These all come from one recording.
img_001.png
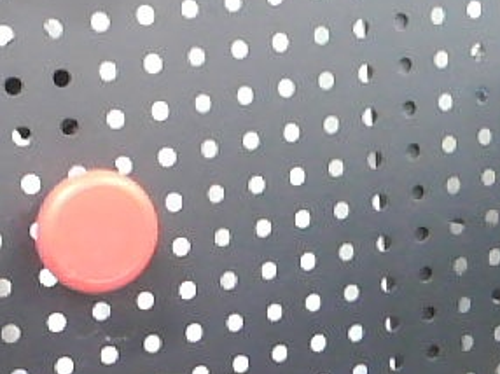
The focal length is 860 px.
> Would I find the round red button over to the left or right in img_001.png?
left
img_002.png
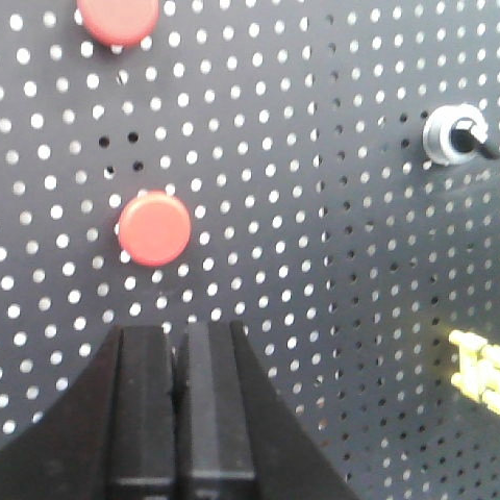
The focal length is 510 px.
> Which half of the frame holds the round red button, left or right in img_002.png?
left
